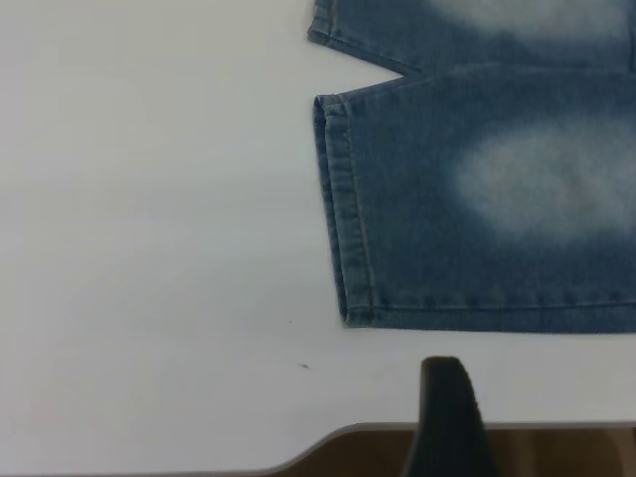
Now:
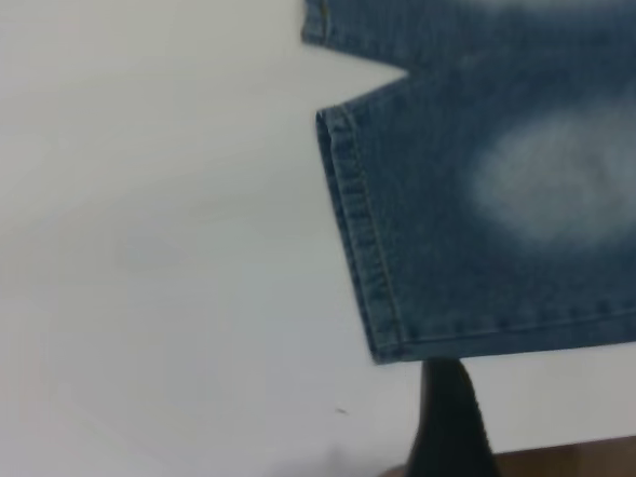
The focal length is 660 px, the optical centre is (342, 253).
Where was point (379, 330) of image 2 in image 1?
[352, 293]
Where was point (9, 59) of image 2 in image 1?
[34, 21]
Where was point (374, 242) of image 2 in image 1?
[356, 215]
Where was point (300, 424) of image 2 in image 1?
[262, 377]
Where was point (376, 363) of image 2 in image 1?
[344, 325]
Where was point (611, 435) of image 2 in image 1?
[570, 420]
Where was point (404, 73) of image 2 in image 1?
[399, 76]
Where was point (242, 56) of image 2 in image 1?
[253, 45]
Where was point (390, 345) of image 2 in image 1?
[361, 307]
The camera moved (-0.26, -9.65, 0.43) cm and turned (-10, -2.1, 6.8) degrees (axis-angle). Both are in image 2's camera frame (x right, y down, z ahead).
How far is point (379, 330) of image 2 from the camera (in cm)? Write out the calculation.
Same point in image 1: (352, 293)
Lens distortion: small
Corrected for the turn = (352, 293) rotated by (10, 2.1, -6.8) degrees = (374, 175)
Shift in y = 175 - 330 = -155 px
Pixels from centre = 175 - 253 = -78 px
Depth = (focal length * move down - pixels from centre * move ahead) / shift = (660 * (-9.65) - (-78) * 0.43) / (-155) = (-6369 - (-33.54)) / (-155) = -6335.46 / (-155) = 40.9 cm
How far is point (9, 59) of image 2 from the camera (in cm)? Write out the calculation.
Same point in image 1: (34, 21)
Lens distortion: small
Corrected for the turn = (34, 21) rotated by (10, 2.1, -6.8) degrees = (7, -72)
Shift in y = -72 - 59 = -131 px
Pixels from centre = -72 - 253 = -325 px
Depth = (focal length * move down - pixels from centre * move ahead) / shift = (660 * (-9.65) - (-325) * 0.43) / (-131) = (-6369 - (-139.75)) / (-131) = -6229.25 / (-131) = 47.6 cm
